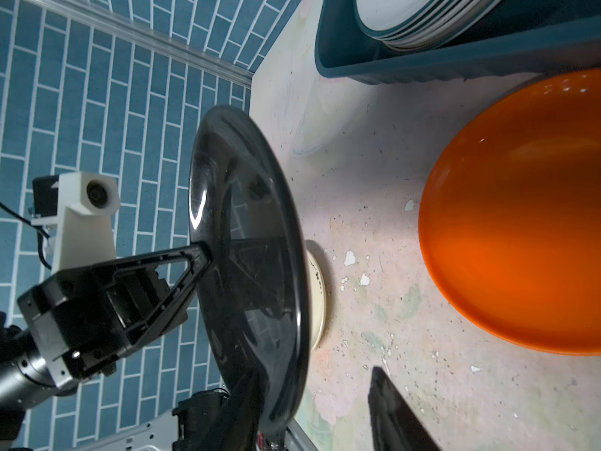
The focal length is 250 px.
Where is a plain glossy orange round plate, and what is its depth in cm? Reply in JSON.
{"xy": [542, 212], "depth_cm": 16.0}
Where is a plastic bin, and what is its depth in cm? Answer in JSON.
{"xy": [580, 35], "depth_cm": 10.3}
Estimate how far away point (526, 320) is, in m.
0.157
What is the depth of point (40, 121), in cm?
55.9
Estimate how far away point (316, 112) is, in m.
0.416
